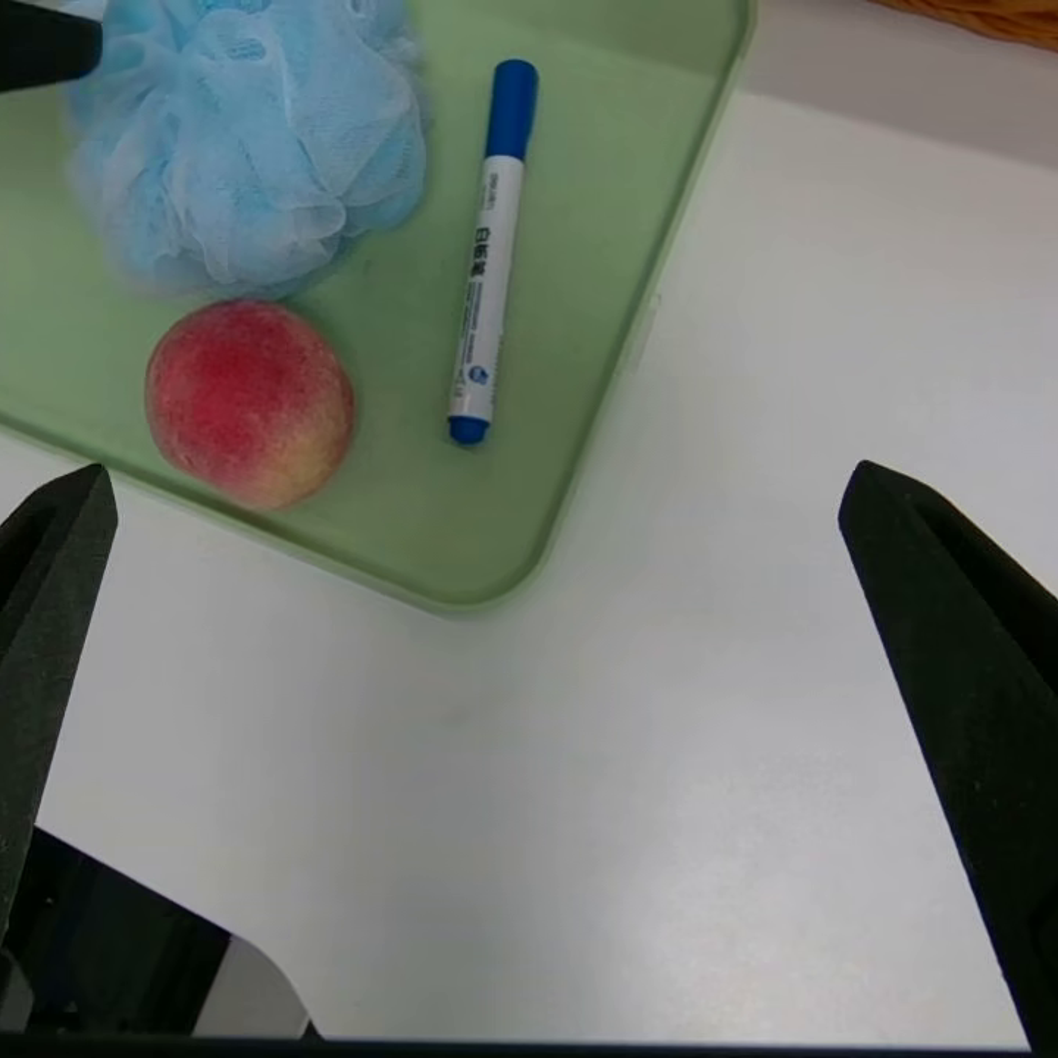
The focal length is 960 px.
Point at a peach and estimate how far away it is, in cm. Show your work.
Location: (250, 387)
Edges: (157, 345), (344, 454)
Size in pixels = √((344 − 157)² + (454 − 345)²) = 216 px
True size ≈ 7.3 cm
Depth = focal length × true size ÷ size in pixels = 960 × 7.3 ÷ 216 = 32.4 cm
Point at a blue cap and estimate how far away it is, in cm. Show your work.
Location: (519, 83)
Edges: (508, 155), (519, 61)
Size in pixels = √((519 − 508)² + (155 − 61)²) = 95 px
True size ≈ 3.7 cm
Depth = focal length × true size ÷ size in pixels = 960 × 3.7 ÷ 95 = 37.4 cm
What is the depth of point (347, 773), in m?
0.360
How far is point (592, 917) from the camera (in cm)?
33.5
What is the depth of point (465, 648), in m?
0.355
